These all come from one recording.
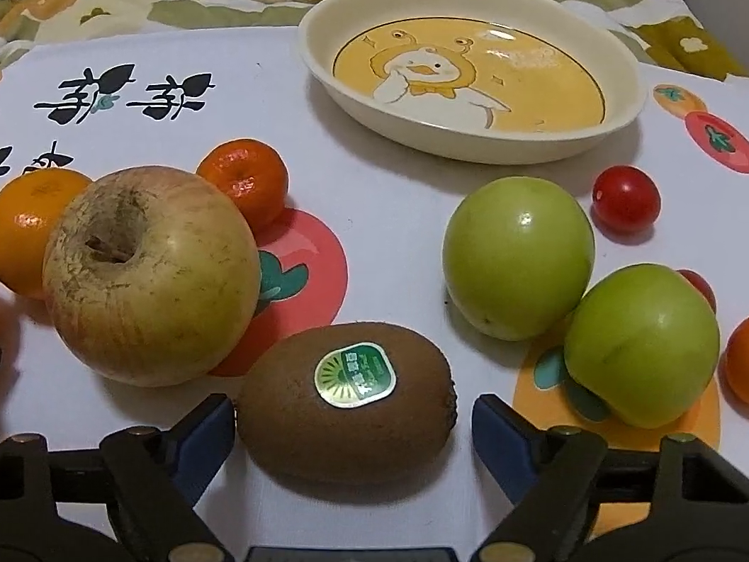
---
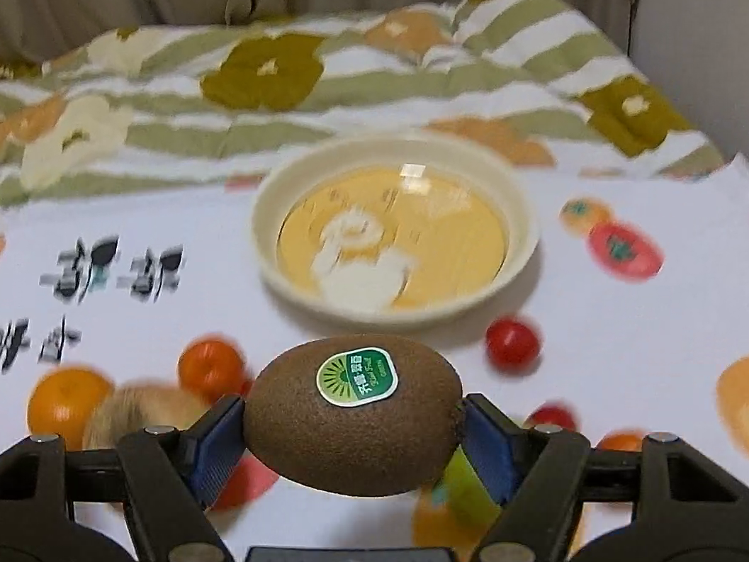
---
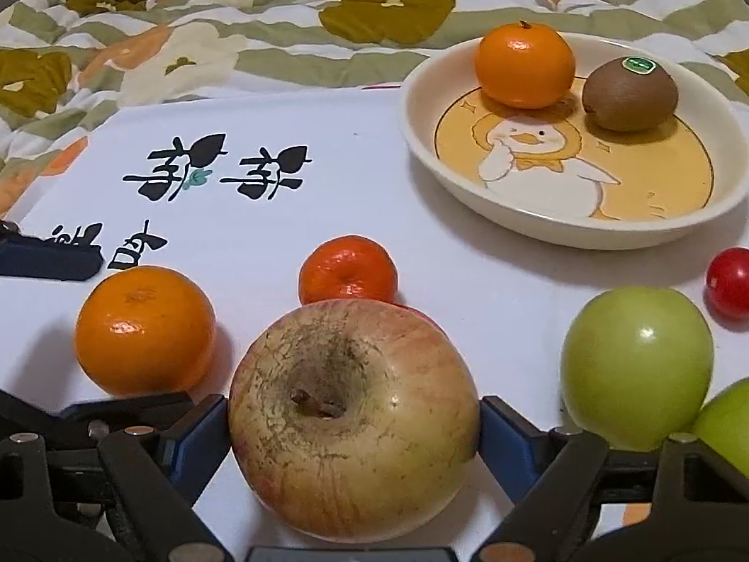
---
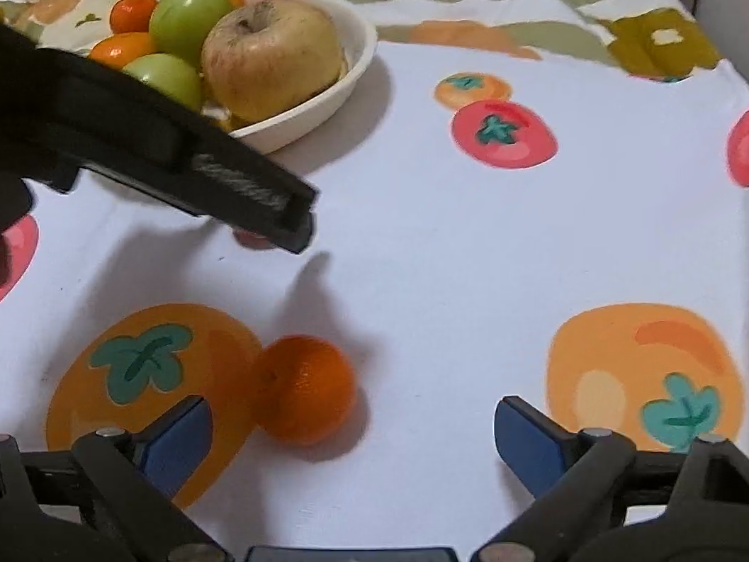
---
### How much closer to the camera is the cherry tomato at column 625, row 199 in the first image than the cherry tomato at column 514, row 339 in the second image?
3.0 in

